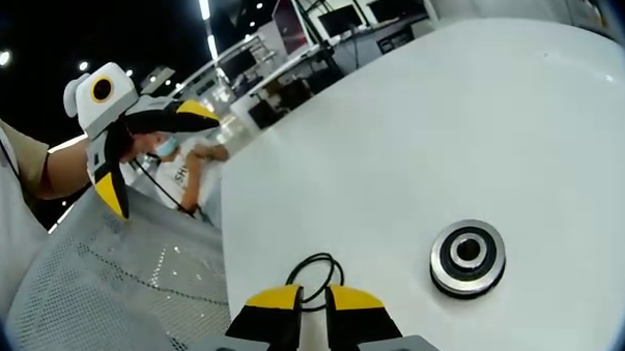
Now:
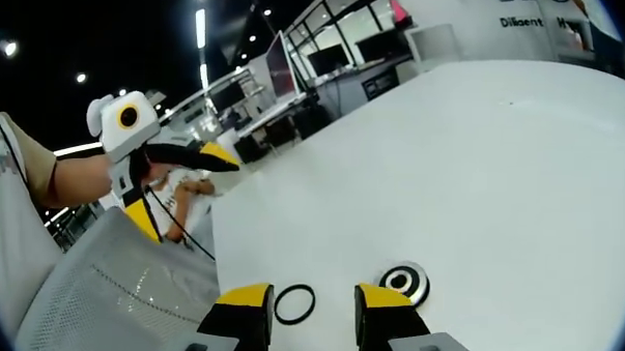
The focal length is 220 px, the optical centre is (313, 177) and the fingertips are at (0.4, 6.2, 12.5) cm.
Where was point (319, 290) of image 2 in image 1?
[347, 263]
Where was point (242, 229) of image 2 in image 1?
[250, 192]
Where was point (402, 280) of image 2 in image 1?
[473, 247]
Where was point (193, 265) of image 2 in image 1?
[195, 237]
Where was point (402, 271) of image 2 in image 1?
[472, 234]
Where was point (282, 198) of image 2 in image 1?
[295, 154]
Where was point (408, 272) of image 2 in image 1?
[481, 236]
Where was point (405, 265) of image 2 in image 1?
[473, 226]
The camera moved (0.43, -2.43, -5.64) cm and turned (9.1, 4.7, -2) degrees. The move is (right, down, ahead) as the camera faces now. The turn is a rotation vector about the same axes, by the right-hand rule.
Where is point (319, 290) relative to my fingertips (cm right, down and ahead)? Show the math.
Same point in image 1: (347, 263)
Lens distortion: too large to triangulate
Depth by eye ≈ 18.9 cm
Right of the camera ≈ 0.6 cm
Down from the camera ≈ 10.7 cm
From the fingertips = (right, down, depth) − fingertips = (0.6, 10.7, 18.9) − (0.4, 6.2, 12.5) = (0.2, 4.5, 6.4) cm
Between the fingers? no
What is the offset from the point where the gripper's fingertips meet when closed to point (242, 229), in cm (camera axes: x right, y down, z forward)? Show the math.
Same point in image 1: (250, 192)
Lens distortion: too large to triangulate
Depth by eye ≈ 35.5 cm
Right of the camera ≈ -12.1 cm
Down from the camera ≈ 8.8 cm
From the fingertips = (right, down, depth) − fingertips = (-12.1, 8.8, 35.5) − (0.4, 6.2, 12.5) = (-12.5, 2.6, 23.0) cm
Between the fingers? no
